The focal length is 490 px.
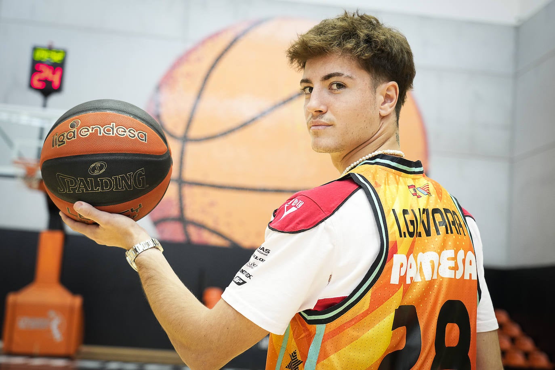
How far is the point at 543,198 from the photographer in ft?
16.5

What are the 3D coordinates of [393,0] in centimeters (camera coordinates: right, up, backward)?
(134, 212, -570)

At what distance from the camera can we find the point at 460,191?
546cm

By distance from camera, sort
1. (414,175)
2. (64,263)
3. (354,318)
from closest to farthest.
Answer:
(354,318) → (414,175) → (64,263)

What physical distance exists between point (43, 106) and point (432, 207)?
465cm

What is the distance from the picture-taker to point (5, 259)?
4.65m

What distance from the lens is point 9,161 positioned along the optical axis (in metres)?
4.86

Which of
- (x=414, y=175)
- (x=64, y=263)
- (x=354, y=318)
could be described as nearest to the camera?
(x=354, y=318)

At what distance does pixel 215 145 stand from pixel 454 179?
104 inches

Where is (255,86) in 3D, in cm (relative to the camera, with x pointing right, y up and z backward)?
(-24, 105, -525)

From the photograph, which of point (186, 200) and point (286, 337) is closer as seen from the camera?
point (286, 337)

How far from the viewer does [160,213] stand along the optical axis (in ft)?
16.0

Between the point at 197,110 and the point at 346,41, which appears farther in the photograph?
the point at 197,110

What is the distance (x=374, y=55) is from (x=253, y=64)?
14.4 ft

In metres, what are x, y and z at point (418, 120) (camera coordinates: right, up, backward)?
(1.55, 0.70, -5.45)

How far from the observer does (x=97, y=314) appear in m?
4.67

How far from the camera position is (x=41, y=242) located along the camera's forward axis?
4340 millimetres

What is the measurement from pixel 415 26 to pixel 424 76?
0.60m

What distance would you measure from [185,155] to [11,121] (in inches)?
66.6

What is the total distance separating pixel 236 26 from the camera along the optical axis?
17.7ft

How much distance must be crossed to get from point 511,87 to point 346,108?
541 centimetres

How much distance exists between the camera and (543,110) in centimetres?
519
